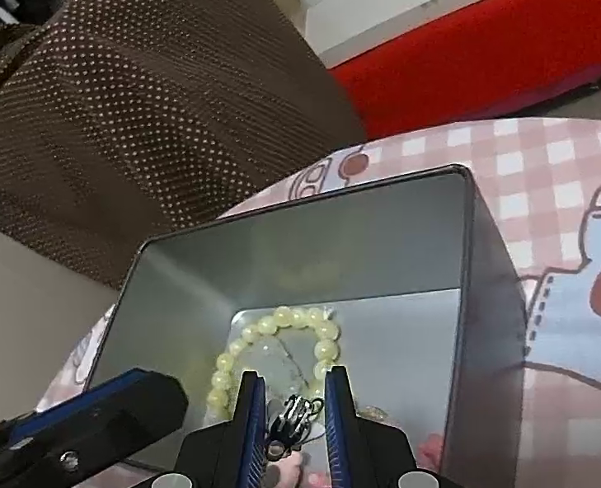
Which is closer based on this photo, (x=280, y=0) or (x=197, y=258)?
(x=197, y=258)

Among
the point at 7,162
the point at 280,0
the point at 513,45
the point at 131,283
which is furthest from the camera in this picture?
the point at 280,0

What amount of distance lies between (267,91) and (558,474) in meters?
0.816

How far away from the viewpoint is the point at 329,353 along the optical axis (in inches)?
8.08

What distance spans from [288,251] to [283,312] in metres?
0.046

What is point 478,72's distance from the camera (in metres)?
1.041

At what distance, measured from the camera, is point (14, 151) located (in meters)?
0.734

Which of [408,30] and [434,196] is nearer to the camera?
[434,196]

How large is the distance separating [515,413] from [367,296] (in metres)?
0.086

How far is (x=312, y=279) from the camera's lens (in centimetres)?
21.0

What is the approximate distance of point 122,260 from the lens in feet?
3.238

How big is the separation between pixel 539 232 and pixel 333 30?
1.061 metres

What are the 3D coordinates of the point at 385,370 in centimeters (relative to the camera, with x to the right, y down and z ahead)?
(3.3, 4.9, 19.3)

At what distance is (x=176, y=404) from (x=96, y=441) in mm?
27

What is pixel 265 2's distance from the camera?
0.931 m

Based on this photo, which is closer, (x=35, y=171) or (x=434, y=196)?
(x=434, y=196)

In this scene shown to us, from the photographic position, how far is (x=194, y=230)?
198 millimetres

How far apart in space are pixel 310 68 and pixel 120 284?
602 mm

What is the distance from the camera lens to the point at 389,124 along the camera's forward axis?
1162mm

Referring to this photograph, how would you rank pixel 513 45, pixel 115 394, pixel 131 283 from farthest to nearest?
pixel 513 45
pixel 131 283
pixel 115 394

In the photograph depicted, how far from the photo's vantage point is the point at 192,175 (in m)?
0.718

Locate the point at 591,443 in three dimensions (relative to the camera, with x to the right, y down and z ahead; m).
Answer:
(0.093, 0.062, 0.134)

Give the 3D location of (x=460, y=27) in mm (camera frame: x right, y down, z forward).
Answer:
(335, -455, 966)
